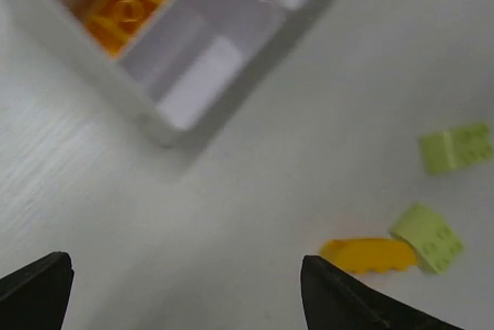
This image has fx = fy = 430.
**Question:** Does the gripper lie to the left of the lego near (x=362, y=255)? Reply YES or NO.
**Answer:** YES

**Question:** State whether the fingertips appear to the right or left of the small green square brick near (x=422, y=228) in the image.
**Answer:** left

